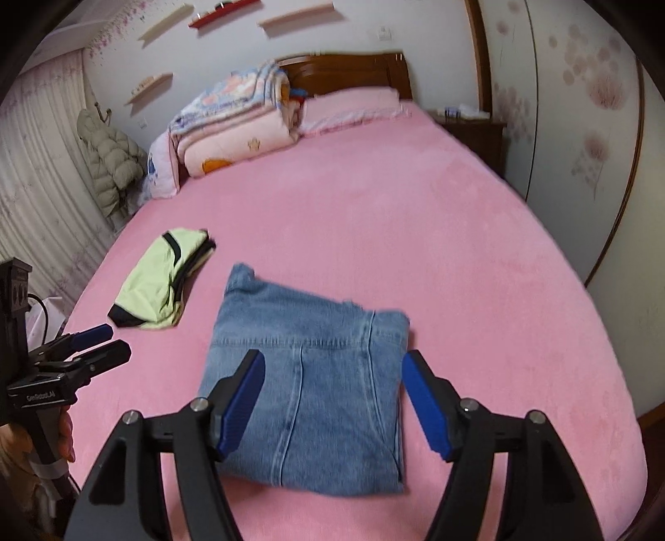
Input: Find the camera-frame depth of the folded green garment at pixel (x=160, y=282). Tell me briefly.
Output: About 506 mm from the camera.
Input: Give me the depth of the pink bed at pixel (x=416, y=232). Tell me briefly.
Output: Around 477 mm.
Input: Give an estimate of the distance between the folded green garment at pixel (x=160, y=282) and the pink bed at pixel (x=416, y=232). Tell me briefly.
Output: roughly 583 mm
